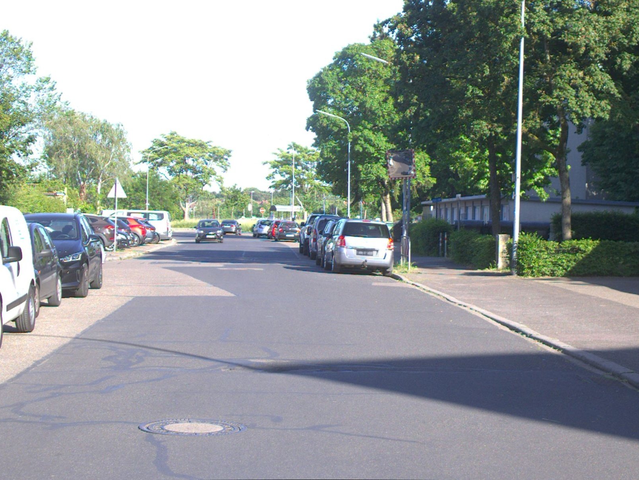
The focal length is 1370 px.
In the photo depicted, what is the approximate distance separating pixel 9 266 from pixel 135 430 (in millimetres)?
6823

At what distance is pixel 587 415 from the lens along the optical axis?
11389mm

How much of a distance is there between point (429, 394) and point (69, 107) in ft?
178

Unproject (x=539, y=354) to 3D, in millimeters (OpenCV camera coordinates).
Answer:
(2711, 1393, 16870)

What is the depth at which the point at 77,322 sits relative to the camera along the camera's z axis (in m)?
20.1

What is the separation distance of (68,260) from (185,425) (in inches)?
609

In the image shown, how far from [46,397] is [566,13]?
27113 mm

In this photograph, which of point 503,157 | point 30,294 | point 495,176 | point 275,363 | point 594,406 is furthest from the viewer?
point 495,176

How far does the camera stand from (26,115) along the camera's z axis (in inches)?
2467

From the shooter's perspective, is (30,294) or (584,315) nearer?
(30,294)

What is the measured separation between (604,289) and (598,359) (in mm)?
14721

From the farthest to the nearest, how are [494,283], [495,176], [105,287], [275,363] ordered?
[495,176]
[494,283]
[105,287]
[275,363]

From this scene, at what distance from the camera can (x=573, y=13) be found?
123ft

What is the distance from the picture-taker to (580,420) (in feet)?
36.1

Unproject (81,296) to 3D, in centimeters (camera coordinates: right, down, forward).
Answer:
(-447, 105, 2563)

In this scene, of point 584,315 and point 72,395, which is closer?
point 72,395

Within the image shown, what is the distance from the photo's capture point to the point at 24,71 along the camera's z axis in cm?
6648

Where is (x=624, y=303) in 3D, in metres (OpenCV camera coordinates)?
(5.83, 1.20, 26.26)

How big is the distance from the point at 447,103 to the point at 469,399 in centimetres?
2764

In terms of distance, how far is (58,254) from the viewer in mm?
21641

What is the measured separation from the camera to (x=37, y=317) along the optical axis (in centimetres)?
1840

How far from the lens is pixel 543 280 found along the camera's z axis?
3465cm

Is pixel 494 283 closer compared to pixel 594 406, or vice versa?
pixel 594 406
